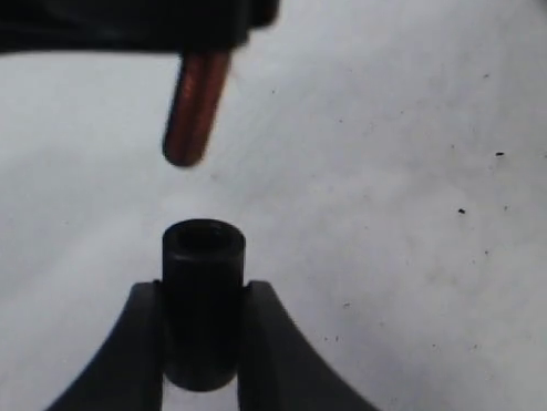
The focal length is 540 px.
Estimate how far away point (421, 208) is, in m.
0.256
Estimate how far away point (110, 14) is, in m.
0.076
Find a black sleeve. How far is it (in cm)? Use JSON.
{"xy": [204, 306], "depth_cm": 10.7}
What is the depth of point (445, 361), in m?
0.226
